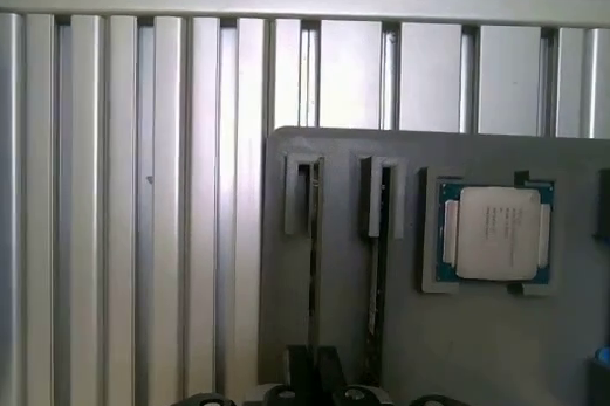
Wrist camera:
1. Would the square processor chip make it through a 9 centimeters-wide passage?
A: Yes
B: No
A
